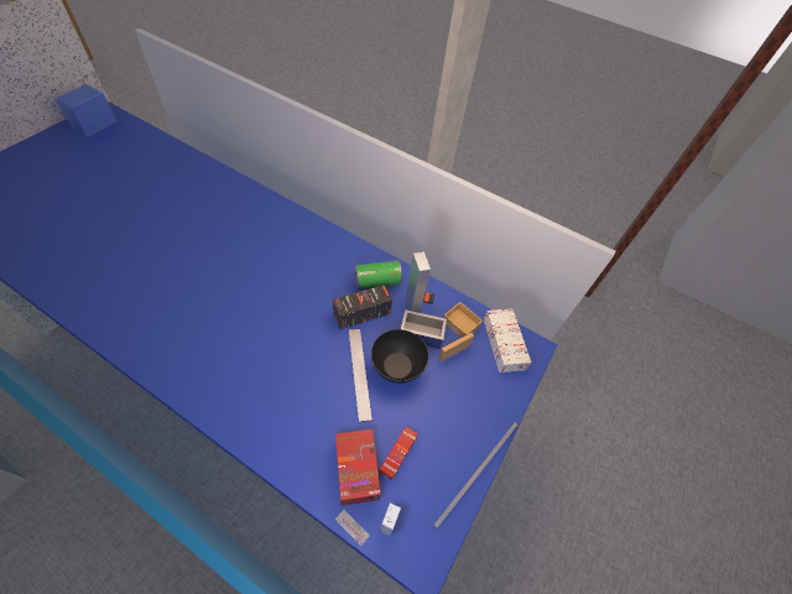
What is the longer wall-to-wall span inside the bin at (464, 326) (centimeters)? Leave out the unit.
7
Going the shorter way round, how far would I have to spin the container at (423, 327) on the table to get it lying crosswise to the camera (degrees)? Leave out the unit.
12
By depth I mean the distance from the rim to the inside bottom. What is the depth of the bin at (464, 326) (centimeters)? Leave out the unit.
3
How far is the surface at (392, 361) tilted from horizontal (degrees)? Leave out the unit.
1
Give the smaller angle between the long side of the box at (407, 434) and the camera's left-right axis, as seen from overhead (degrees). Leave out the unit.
59
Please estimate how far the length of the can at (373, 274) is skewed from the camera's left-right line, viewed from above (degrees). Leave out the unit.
13
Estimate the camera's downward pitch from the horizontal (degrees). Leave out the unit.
55
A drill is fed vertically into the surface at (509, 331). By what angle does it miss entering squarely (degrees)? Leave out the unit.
0
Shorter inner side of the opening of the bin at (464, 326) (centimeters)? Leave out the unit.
6
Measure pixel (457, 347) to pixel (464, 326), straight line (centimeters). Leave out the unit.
10
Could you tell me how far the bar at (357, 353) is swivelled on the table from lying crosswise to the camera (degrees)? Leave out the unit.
81
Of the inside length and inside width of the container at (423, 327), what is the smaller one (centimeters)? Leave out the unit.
5
